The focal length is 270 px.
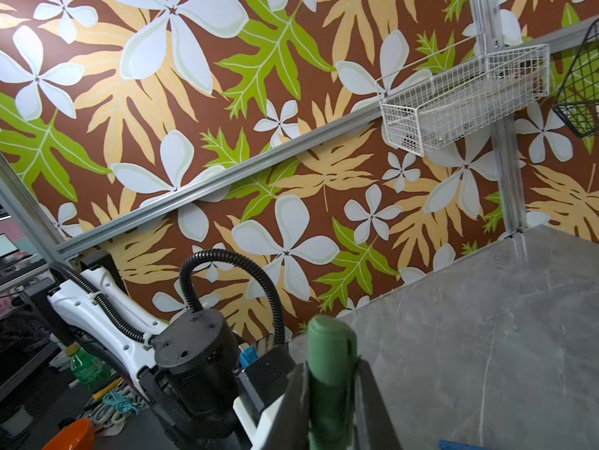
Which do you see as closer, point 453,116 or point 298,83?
point 453,116

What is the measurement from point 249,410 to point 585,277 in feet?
2.073

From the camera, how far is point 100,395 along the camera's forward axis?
0.747 m

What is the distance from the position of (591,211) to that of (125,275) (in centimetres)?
101.4

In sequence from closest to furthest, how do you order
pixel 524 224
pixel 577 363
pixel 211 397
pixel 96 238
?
pixel 211 397
pixel 577 363
pixel 96 238
pixel 524 224

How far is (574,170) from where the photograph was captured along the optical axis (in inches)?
19.38

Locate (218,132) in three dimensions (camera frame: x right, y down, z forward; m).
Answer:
(-0.168, -0.183, 0.585)

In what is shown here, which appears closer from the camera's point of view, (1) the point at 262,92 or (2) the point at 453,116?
(2) the point at 453,116

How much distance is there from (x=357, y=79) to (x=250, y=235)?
0.410 meters

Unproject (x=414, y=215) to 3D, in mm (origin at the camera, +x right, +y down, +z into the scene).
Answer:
(305, -23, 674)

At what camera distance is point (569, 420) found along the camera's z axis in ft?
0.991

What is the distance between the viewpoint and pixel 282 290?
0.701 meters

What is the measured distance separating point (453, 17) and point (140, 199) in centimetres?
77.1

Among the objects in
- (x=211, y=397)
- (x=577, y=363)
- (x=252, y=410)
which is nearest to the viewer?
(x=252, y=410)

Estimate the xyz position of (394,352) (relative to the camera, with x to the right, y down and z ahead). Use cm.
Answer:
(18.9, 23.5, 51.0)

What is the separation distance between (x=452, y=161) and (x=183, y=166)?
0.635 m

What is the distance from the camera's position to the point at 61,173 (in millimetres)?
586

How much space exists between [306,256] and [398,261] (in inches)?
10.06

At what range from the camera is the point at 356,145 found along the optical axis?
2.008 feet

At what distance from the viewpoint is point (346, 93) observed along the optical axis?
580 mm

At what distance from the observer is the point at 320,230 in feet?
2.179

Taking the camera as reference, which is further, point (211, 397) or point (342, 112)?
point (342, 112)

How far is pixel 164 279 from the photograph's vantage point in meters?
0.667
